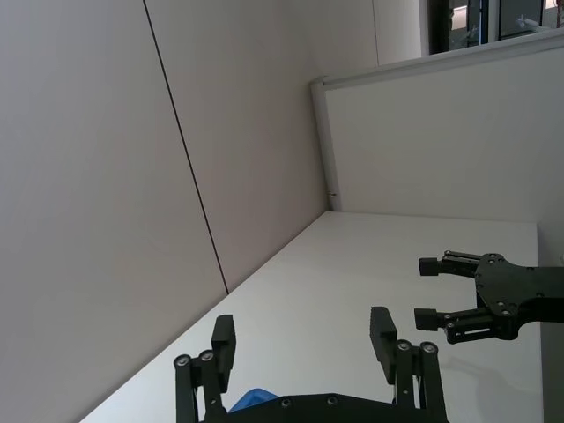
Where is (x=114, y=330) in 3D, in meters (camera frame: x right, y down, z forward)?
(-0.244, 0.179, 0.496)

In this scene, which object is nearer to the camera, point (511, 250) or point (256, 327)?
point (256, 327)

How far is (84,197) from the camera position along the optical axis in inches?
17.88

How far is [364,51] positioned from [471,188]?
0.648 m

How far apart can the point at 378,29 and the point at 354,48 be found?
0.700 feet

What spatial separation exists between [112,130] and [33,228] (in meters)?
0.162

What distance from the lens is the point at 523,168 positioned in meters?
0.700

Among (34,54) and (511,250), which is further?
(511,250)

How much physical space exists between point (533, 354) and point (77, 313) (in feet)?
1.910

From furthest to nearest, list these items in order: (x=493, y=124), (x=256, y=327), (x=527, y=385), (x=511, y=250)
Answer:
(x=493, y=124), (x=511, y=250), (x=256, y=327), (x=527, y=385)

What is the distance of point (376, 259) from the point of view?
2.336 ft

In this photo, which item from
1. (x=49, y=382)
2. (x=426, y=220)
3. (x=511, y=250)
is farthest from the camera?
(x=426, y=220)

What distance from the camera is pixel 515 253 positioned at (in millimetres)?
630

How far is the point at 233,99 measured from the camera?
0.675 m

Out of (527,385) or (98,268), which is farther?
(98,268)

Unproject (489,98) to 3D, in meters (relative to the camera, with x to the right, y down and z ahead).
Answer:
(0.413, -0.217, 0.689)

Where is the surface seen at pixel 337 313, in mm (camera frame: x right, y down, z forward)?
(89, 178, 578)

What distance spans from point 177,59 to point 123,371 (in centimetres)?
49.4

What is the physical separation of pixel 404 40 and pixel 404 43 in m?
0.011

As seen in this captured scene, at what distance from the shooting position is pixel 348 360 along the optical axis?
0.479 meters

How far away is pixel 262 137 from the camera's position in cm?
75.4

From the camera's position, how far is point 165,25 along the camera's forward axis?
0.545 meters

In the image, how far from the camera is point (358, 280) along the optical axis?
654 millimetres
